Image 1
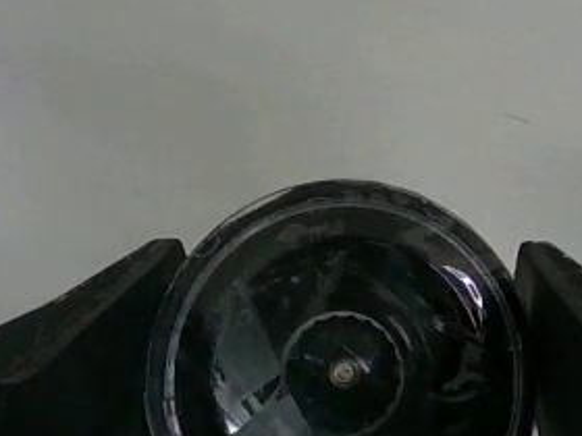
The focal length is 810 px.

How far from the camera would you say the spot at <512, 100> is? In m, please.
0.325

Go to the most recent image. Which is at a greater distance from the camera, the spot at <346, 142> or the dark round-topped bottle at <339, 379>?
spot at <346, 142>

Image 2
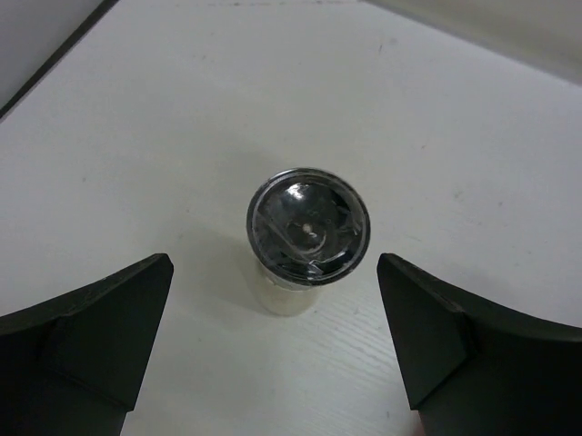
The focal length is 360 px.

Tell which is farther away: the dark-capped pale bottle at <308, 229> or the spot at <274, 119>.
spot at <274, 119>

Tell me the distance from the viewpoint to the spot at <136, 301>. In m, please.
0.117

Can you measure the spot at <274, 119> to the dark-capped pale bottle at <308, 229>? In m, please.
0.212

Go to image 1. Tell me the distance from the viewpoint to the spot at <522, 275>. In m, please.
0.143

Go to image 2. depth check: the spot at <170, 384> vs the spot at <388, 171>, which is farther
spot at <388, 171>

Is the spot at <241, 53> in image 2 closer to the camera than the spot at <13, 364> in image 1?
no

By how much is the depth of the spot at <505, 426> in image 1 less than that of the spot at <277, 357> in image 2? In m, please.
0.159

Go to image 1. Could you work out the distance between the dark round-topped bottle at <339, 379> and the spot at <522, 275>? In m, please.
0.044

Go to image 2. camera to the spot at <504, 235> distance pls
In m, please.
0.331

